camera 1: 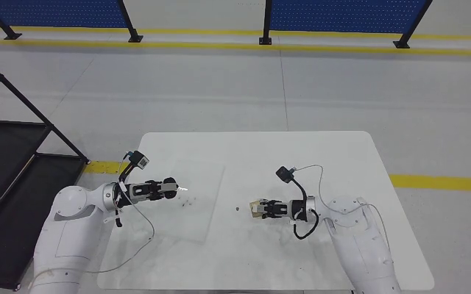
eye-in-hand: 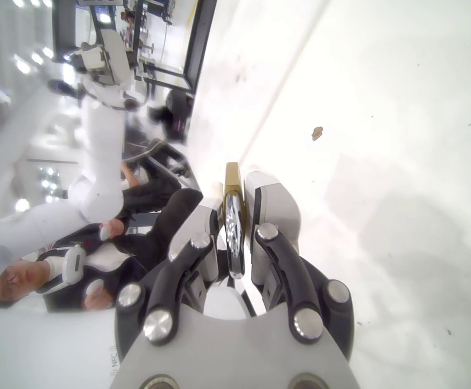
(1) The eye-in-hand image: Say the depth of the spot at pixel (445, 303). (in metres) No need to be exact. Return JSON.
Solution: {"result_m": 0.11}
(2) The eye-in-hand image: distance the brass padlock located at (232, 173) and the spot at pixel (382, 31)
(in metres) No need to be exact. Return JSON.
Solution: {"result_m": 0.16}
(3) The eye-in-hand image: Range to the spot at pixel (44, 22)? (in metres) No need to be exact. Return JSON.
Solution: {"result_m": 3.34}
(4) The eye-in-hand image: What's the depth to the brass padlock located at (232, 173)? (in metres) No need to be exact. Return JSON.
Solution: {"result_m": 0.12}
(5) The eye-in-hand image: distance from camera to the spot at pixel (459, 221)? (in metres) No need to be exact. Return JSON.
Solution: {"result_m": 0.10}
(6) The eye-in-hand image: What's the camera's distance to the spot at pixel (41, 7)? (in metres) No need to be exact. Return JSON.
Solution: {"result_m": 3.21}
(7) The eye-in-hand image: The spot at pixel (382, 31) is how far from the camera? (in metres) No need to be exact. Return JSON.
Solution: {"result_m": 0.14}
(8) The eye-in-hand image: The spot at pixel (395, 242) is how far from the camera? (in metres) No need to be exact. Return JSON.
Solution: {"result_m": 0.13}
